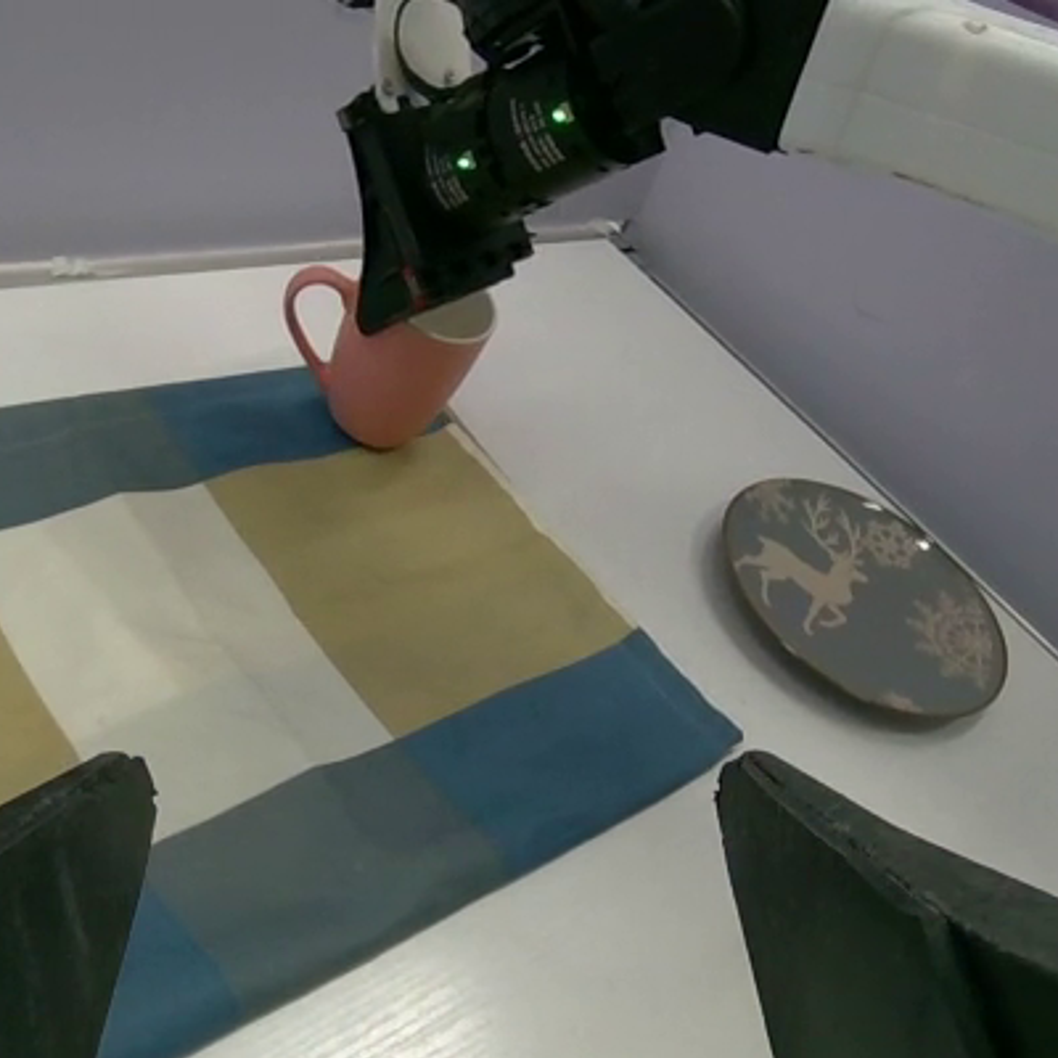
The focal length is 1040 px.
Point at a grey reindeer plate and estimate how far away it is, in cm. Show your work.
Position in the image: (847, 583)
Edge pixels: (733, 501), (996, 698)
Span in pixels = √((996 − 733)² + (698 − 501)²) = 329 px
Real span ≈ 21.3 cm
Depth = focal length × real span / span in pixels = 1040 × 21.3 / 329 = 67.3 cm
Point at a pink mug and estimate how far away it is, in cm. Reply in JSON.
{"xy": [390, 382], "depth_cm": 60.4}
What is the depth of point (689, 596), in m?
0.658
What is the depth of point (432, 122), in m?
0.454
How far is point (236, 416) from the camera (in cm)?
62.9
